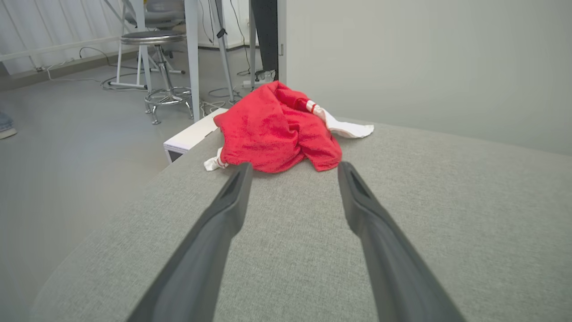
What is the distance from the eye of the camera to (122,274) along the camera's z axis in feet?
0.69

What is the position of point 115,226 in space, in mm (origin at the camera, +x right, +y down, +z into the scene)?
(-213, 91, 264)

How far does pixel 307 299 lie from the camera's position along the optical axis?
187 mm

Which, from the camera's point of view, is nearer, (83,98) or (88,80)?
(83,98)

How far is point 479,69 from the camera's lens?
519 millimetres

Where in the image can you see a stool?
(156, 49)

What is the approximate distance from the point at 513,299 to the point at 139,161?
124.5 centimetres

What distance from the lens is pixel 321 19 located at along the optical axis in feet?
2.00

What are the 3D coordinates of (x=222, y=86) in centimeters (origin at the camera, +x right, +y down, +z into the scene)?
(-52.1, -55.2, 179.0)

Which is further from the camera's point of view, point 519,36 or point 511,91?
point 511,91

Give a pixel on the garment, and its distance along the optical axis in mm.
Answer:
(276,129), 301 mm

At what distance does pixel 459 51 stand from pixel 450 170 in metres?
0.39

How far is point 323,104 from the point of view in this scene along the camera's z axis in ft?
2.45

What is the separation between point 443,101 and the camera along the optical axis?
588 millimetres

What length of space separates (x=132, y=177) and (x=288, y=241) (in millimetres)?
978

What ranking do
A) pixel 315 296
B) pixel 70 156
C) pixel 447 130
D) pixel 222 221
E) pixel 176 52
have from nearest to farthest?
pixel 222 221 < pixel 315 296 < pixel 447 130 < pixel 70 156 < pixel 176 52

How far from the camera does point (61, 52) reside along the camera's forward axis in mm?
2128

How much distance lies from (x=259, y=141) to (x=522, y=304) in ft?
0.99

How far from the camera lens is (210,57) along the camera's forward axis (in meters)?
2.67
